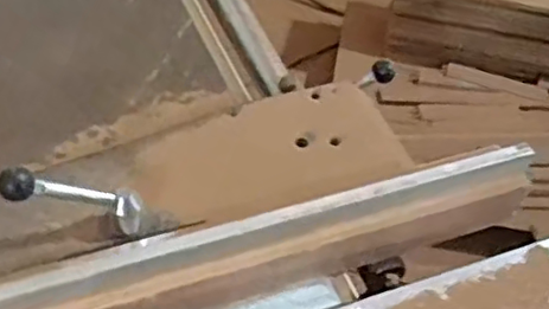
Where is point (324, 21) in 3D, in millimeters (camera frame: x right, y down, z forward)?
(156, -411, 2347)

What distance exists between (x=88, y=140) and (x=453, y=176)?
15.79 inches

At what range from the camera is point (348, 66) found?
2218 mm

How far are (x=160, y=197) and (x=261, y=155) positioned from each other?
0.374 ft

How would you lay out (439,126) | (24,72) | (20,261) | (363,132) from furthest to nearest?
(439,126)
(24,72)
(363,132)
(20,261)

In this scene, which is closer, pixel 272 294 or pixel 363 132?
pixel 272 294

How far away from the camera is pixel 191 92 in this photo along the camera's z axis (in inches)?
35.78

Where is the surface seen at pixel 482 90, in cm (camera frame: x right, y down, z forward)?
(55.5, -17.1, 198.6)

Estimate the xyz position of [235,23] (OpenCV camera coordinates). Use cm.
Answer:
(-5.4, -18.2, 105.8)

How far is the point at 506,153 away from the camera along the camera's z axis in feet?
2.465

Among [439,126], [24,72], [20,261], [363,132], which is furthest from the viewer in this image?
[439,126]

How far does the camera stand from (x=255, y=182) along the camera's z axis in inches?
29.10

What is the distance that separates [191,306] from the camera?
0.684m

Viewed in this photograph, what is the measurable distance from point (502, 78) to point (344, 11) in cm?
56.8

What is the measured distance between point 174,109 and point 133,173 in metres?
0.167

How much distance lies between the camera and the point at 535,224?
168.5 centimetres

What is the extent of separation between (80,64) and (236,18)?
0.781 feet

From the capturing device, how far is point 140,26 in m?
1.000

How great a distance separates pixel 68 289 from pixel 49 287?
0.051 ft

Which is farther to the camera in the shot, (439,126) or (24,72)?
(439,126)

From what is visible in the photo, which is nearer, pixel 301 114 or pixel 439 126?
pixel 301 114

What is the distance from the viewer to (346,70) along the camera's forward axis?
2233 mm

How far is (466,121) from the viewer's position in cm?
193.0
